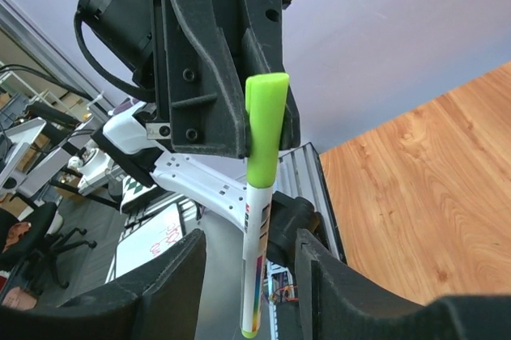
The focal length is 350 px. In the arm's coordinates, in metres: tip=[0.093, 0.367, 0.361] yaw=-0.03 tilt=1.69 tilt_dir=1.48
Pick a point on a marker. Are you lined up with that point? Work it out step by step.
Marker: at (266, 86)
Going straight down, the gripper lands at: (250, 237)
Offset right in the picture ≈ 0.038 m
Offset up in the picture ≈ 0.003 m
Picture right, in the arm's axes = (cos(yaw), sin(yaw)) = (cos(-0.03), sin(-0.03)) = (1.000, -0.030)
Picture up, in the arm's axes = (-sin(yaw), cos(yaw)) = (0.030, 1.000)
Move = offset right * picture right + offset up * picture up = 0.038 * (1.000, -0.030) + 0.003 * (0.030, 1.000) = (0.038, 0.002) m
New position = tip + move = (0.093, 0.367) + (0.038, 0.002) = (0.131, 0.369) m
Length of the move = sqrt(0.038^2 + 0.002^2) = 0.038 m
Lined up (within 0.02 m)? 0.038 >= 0.02, so no
